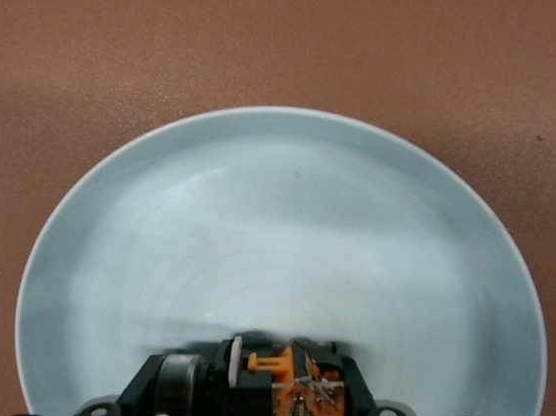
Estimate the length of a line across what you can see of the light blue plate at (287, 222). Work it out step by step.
Physical size: about 16.9 cm
Opposite edges: (30, 258), (533, 287)
Apparent size = sqrt((533 - 30)^2 + (287 - 258)^2) = 504 px
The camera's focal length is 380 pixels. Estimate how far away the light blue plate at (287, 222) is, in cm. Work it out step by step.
Distance = focal length * physical size / apparent size = 380 * 16.9 / 504 = 12.7 cm
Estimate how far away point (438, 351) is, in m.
0.143
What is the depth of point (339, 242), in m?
0.137
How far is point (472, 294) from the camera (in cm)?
13.6
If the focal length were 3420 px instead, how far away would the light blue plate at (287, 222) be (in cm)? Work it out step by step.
Distance = focal length * physical size / apparent size = 3420 * 16.9 / 504 = 114.7 cm
